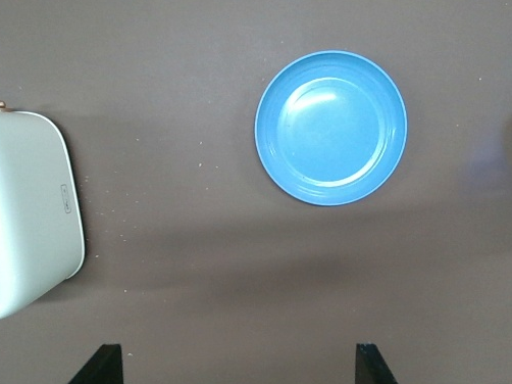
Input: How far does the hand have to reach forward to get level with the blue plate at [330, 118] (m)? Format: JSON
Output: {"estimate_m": 0.375}
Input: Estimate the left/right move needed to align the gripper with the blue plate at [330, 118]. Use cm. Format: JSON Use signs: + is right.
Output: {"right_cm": 9.7}
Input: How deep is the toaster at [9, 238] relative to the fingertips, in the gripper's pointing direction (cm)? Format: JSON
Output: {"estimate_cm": 23.2}
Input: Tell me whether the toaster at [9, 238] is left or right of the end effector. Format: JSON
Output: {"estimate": "left"}
